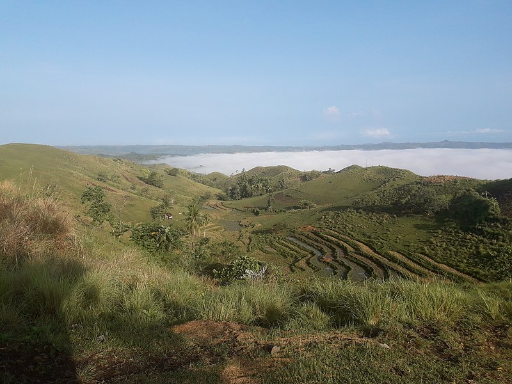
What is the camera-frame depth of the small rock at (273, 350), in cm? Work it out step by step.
Edge pixels: (264, 347), (280, 350)
True span across the line of sight ≈ 23.2 cm
Span in the image = √((280 − 264)² + (350 − 347)²) = 16 px
Focal length ≈ 290 px
Depth = focal length × true span ÷ span in the image = 290 × 23.2 ÷ 16 = 420.5 cm
